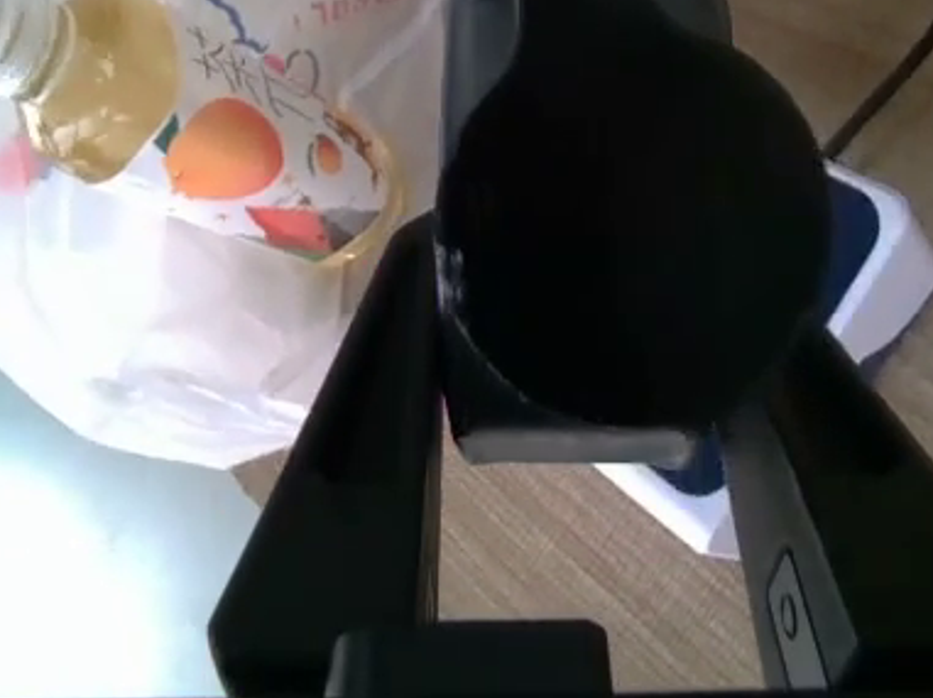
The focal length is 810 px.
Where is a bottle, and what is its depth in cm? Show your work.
Position in the image: (280, 172)
Opposite edges: (118, 183), (201, 47)
Span in the image = √((201 − 118)² + (183 − 47)²) = 159 px
Physical span ≈ 5.3 cm
Depth = focal length × physical span ÷ span in the image = 810 × 5.3 ÷ 159 = 27.0 cm
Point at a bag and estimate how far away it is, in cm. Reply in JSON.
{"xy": [160, 324], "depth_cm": 32.6}
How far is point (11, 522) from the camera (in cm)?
167.2
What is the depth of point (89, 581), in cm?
149.7
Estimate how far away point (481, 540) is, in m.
0.264
